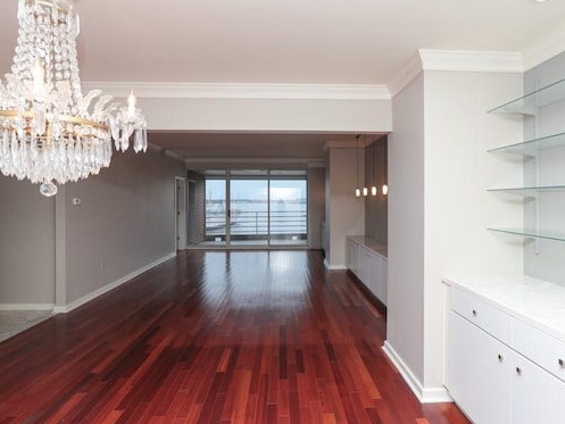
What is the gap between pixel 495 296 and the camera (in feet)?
6.50

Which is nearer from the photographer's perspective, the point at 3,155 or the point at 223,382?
the point at 3,155

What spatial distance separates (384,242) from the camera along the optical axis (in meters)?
5.96

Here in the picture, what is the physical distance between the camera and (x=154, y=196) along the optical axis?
7935 mm

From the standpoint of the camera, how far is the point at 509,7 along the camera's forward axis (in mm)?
1895

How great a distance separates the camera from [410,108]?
2759 mm

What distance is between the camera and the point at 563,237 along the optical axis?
2095 mm

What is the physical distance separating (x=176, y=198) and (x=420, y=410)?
27.3 ft

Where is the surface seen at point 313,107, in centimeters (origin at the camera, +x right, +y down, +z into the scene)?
(29, -97, 321)

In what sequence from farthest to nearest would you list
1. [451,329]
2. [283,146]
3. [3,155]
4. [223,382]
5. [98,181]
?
[283,146] > [98,181] > [223,382] > [451,329] > [3,155]

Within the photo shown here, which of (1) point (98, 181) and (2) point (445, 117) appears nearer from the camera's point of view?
(2) point (445, 117)

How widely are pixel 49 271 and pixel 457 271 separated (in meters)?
5.02

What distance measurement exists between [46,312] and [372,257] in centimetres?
453

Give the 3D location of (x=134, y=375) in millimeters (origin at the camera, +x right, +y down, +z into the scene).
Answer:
(-1238, 1383, 3075)

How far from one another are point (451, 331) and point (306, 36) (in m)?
2.27

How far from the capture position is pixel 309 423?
233cm

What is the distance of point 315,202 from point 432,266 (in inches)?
317

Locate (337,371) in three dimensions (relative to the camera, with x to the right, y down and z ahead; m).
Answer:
(0.48, 1.37, 3.01)

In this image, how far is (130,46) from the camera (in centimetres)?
251

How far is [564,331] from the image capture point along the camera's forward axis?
1.43 metres

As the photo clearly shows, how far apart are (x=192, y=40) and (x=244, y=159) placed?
26.2 feet

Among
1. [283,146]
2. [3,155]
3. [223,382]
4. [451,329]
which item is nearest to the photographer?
[3,155]

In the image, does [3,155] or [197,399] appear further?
[197,399]
